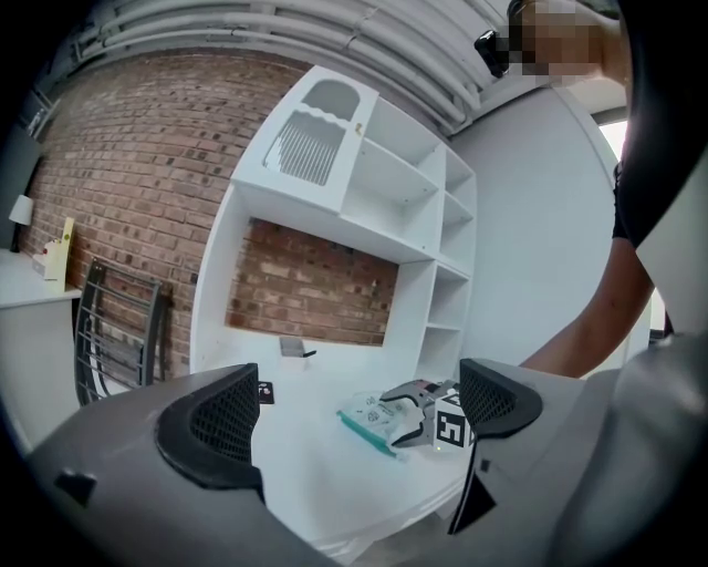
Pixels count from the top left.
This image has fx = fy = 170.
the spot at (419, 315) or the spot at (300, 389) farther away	The spot at (419, 315).
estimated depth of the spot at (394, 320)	75.8 centimetres.
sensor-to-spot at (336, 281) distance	77.5 centimetres.
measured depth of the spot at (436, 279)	89.7 centimetres.
